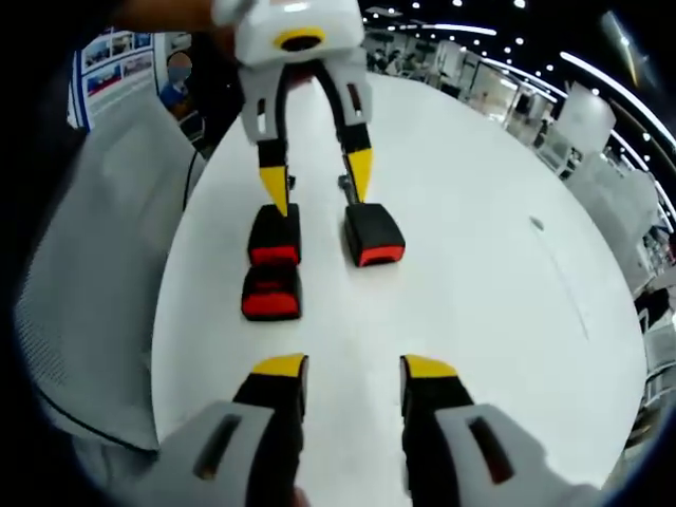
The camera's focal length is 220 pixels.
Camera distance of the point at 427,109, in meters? 0.662 meters
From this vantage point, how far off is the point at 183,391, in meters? 0.129 meters
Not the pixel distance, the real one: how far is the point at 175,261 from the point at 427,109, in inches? 34.8 inches
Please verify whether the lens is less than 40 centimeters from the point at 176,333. yes
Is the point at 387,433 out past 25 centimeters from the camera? no
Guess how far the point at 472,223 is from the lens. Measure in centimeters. 28.5 centimeters
